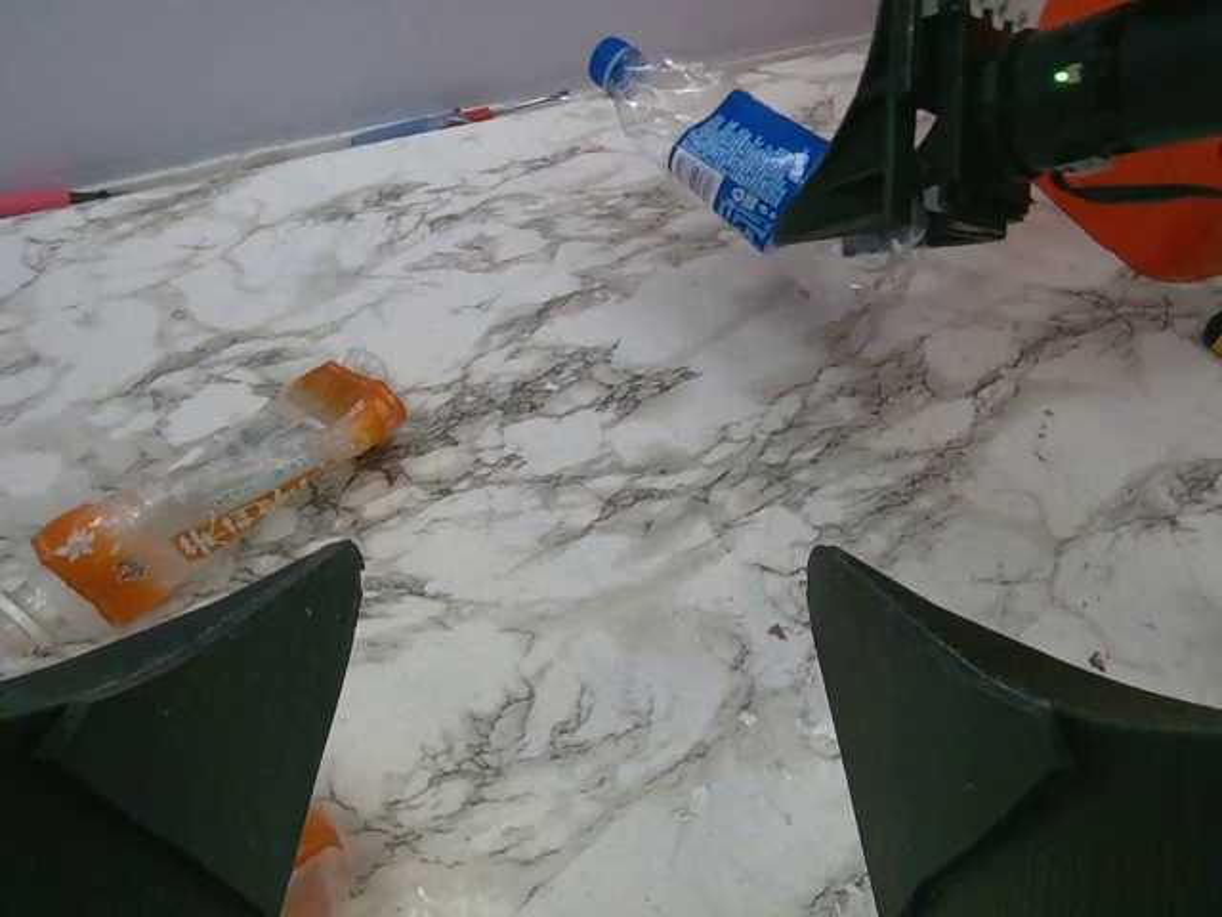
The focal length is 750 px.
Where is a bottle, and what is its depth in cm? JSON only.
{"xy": [111, 558], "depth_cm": 32.7}
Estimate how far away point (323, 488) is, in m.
0.411
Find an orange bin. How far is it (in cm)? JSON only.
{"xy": [1165, 239], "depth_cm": 49.1}
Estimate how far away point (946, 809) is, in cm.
8.8
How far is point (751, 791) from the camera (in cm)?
32.2
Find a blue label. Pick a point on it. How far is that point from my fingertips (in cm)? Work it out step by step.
Where the fingertips would meet: at (583, 563), depth ~ 14.9 cm
Blue label: at (749, 157), depth ~ 40.6 cm
Ahead = object depth - fingertip depth = 40.6 - 14.9 = 25.7 cm
Right of the fingertips ~ 7.9 cm
Down from the fingertips ~ -18.8 cm
Distance = sqrt(ahead**2 + right**2 + down**2) = sqrt(25.7**2 + 7.9**2 + (-18.8)**2) = 32.8 cm
